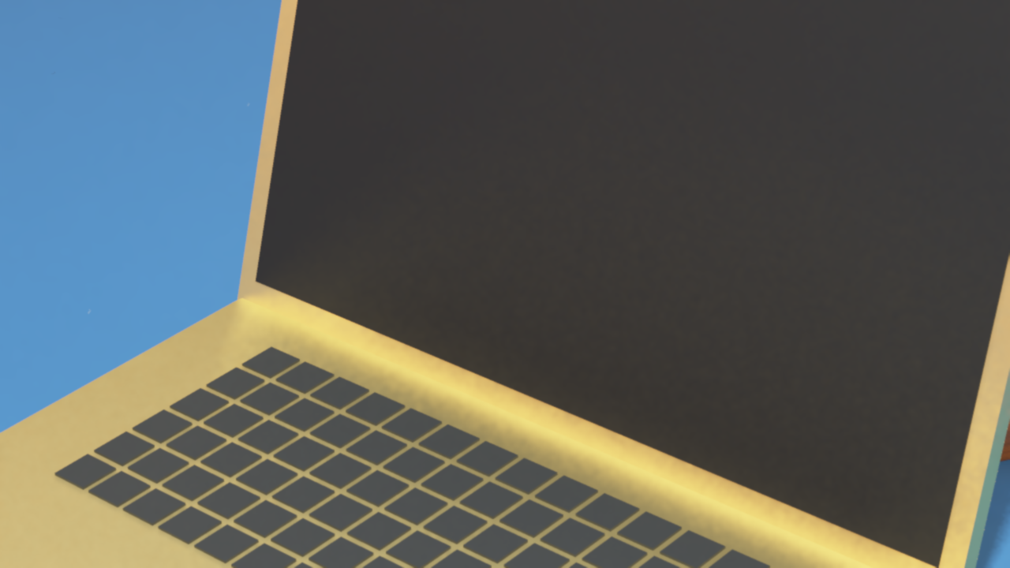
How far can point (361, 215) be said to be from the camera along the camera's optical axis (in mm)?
1028

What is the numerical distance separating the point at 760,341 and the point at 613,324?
0.06 m

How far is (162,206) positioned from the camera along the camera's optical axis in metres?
1.18

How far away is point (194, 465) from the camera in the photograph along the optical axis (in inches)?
38.11

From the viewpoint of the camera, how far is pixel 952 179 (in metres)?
0.86

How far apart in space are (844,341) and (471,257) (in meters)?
0.17

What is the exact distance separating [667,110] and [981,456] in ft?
0.55

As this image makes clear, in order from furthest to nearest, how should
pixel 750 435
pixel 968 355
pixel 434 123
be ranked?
pixel 434 123 > pixel 750 435 > pixel 968 355

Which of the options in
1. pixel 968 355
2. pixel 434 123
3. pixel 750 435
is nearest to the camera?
pixel 968 355

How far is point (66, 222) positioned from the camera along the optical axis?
1.17m

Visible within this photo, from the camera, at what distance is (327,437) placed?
3.212ft

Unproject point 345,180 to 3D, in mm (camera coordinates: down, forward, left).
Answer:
(-41, 1032, 63)

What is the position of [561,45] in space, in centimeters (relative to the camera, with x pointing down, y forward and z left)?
(-8.7, 95.6, -2.0)

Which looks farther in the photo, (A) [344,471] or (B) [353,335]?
(B) [353,335]

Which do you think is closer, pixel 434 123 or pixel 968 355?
pixel 968 355

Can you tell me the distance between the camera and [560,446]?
96.6cm

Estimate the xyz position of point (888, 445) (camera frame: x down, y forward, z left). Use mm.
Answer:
(54, 881, -128)

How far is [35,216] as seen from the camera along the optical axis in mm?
1175

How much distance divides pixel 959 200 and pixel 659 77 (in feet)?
0.42

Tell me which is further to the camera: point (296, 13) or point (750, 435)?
point (296, 13)

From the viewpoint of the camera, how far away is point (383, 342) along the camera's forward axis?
3.370 feet

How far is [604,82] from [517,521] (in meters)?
0.16

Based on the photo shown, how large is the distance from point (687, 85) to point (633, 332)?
0.09 meters
